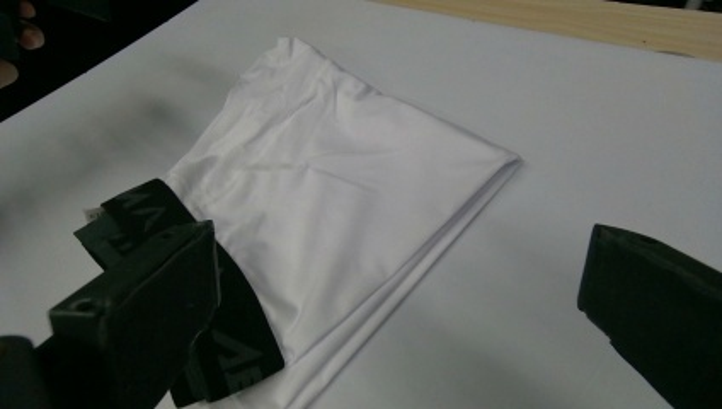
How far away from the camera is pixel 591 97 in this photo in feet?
0.792

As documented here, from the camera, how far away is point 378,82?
1.001 ft

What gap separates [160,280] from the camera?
6.7cm

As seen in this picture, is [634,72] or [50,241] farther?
[50,241]

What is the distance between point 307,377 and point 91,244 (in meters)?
0.144

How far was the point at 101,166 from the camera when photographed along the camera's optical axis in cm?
32.9

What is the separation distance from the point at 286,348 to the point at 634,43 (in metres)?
0.346

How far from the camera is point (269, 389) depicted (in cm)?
17.6

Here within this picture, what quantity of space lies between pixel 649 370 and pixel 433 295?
0.121 m

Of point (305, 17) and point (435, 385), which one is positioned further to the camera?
point (305, 17)

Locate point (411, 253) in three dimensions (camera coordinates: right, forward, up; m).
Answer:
(0.027, 0.201, -0.026)

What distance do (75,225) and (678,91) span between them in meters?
0.433

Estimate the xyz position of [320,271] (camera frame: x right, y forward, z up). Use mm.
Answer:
(-22, 207, -38)

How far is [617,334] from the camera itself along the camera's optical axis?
7.3 centimetres

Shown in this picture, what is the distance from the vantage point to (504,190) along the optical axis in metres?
0.212

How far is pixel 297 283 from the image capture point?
0.206m

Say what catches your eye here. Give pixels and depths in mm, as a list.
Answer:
- waistband (246, 329): 185 mm
- cloth (341, 196): 237 mm

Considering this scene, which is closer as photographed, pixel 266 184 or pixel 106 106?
pixel 266 184
